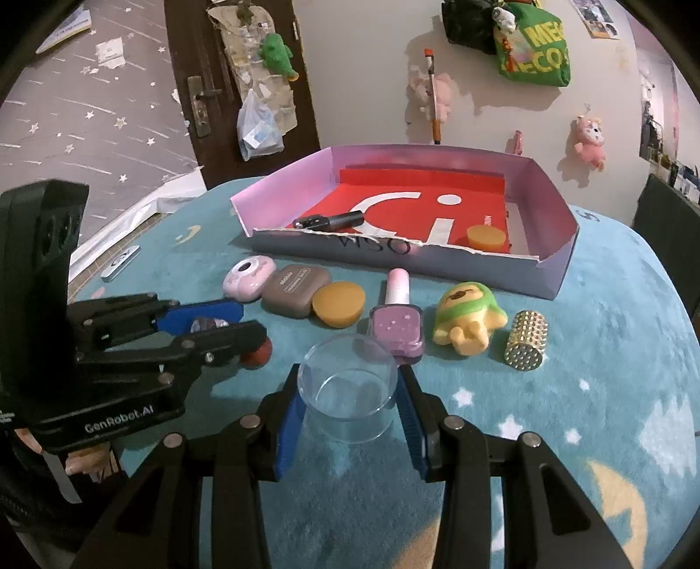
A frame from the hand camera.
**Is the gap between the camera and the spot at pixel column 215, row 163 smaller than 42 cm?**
No

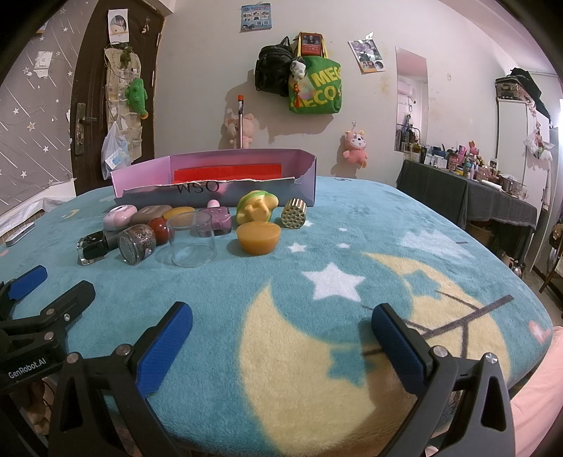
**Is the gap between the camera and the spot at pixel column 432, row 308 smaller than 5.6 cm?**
No

